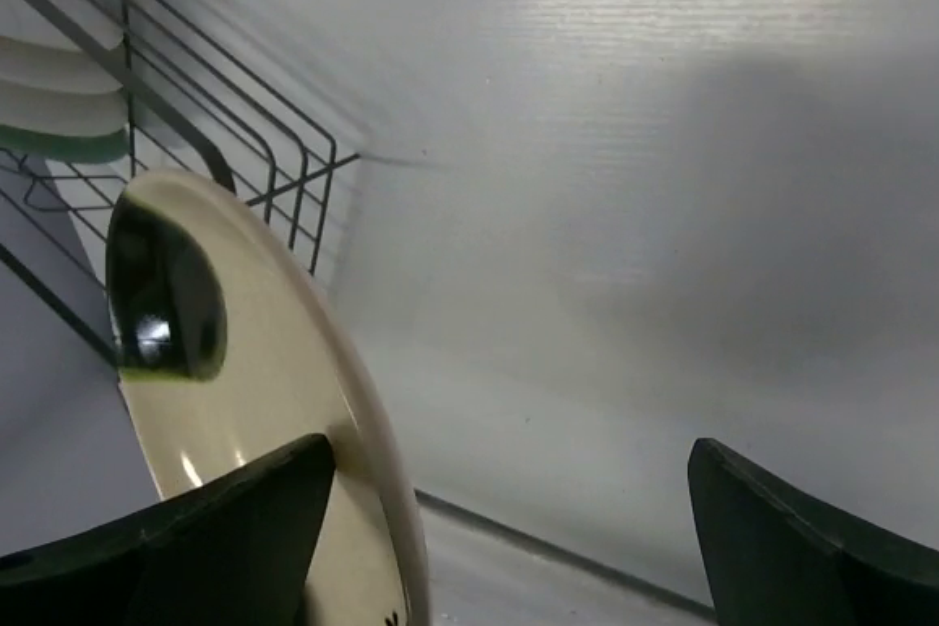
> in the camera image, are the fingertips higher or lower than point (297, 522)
Higher.
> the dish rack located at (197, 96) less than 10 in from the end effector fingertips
Nope.
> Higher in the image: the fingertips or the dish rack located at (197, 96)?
The dish rack located at (197, 96).
